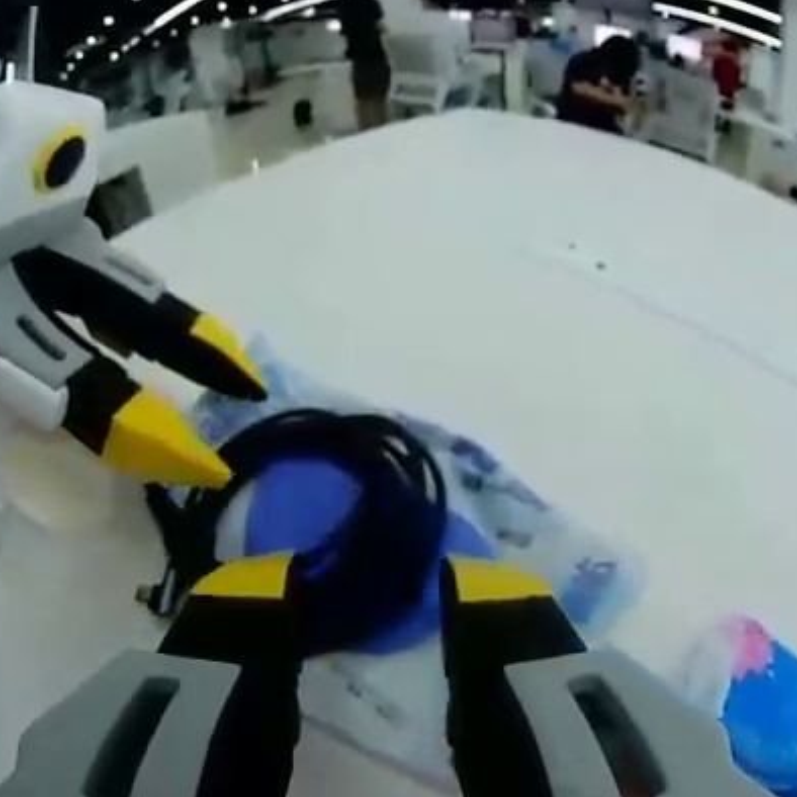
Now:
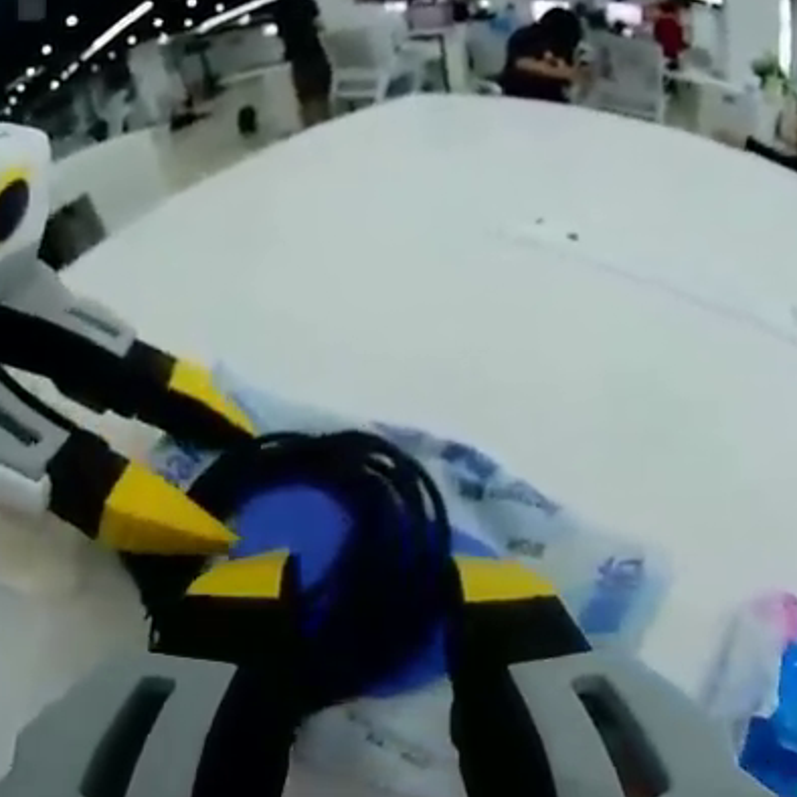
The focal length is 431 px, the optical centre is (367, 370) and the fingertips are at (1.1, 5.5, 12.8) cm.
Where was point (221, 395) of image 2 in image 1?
[252, 359]
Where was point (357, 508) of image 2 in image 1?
[366, 481]
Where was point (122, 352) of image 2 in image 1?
[152, 300]
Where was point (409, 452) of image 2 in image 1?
[422, 441]
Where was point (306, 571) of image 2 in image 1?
[312, 539]
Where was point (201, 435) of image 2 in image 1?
[217, 384]
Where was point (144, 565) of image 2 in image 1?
[165, 514]
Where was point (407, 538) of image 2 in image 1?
[408, 512]
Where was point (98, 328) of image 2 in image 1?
[132, 277]
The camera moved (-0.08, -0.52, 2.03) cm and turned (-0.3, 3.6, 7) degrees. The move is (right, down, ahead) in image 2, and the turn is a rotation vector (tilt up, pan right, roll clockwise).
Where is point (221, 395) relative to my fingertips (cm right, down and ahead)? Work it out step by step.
Same point in image 1: (252, 359)
Lens distortion: too large to triangulate
Depth by eye: about 17.6 cm
Right of the camera: about -6.2 cm
Down from the camera: about 1.1 cm
Offset = (right, down, depth) - fingertips = (-6.2, 1.1, 17.6) - (1.1, 5.5, 12.8) = (-7.3, -4.4, 4.8) cm
Between the fingers? no
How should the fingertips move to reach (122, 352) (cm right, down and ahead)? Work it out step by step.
Same point in image 1: (152, 300)
Lens distortion: too large to triangulate
Depth by eye: about 15.5 cm
Right of the camera: about -10.0 cm
Down from the camera: about -0.7 cm
Offset = (right, down, depth) - fingertips = (-10.0, -0.7, 15.5) - (1.1, 5.5, 12.8) = (-11.1, -6.2, 2.7) cm
Between the fingers? no
